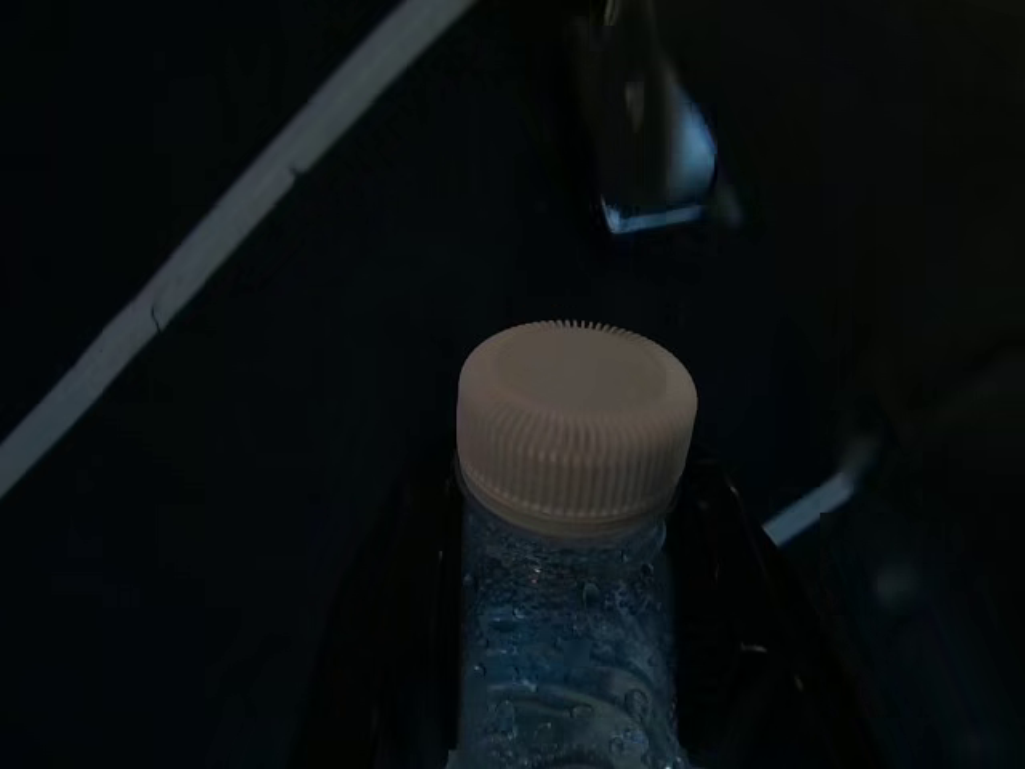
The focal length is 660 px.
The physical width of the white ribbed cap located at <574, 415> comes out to 3cm.
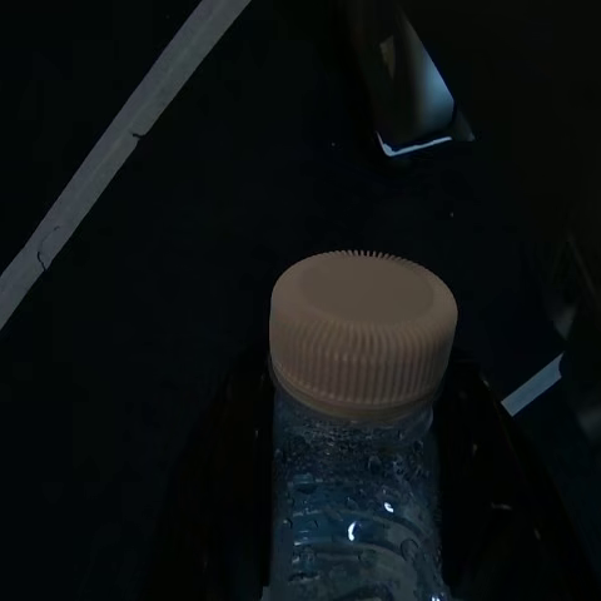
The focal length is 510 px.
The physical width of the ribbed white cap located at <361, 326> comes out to 3cm.
